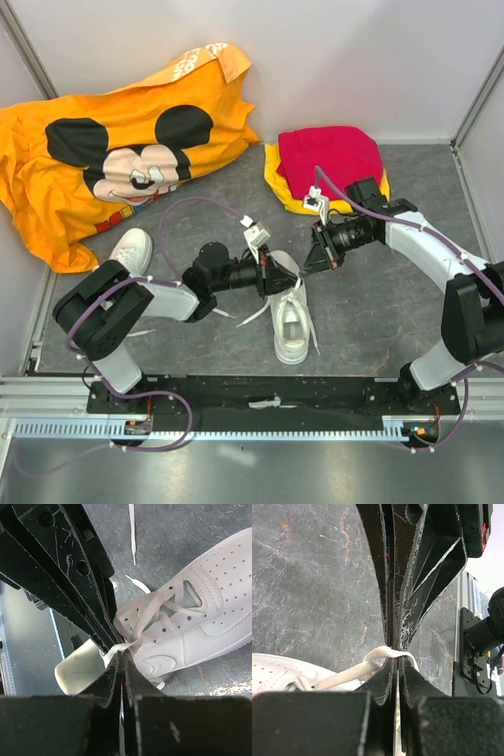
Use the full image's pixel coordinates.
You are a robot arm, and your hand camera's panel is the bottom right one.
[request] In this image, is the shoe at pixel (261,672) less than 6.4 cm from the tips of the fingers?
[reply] no
